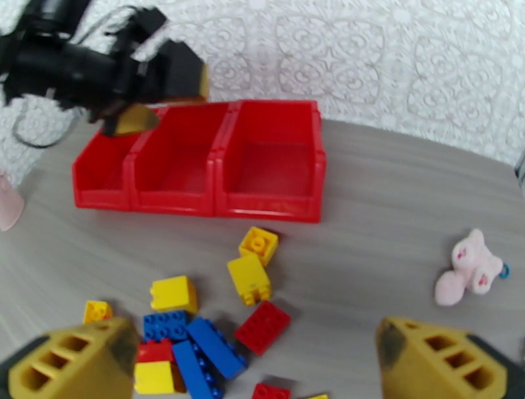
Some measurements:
**Question:** Is the plush toy located at [476, 268] on the left or right of the gripper as seen in the photo? Tell me briefly.
**Answer:** Compared with the jaws, the plush toy located at [476, 268] is off to the right.

**Question:** the yellow brick located at [174, 294] less than 10 centimeters from the end effector fingertips
**Answer:** No.

**Question:** Is the target, the blue brick located at [212, 342], left or right of where the fingers are? Tell me briefly.
**Answer:** Measured against the claw, the blue brick located at [212, 342] lies left.

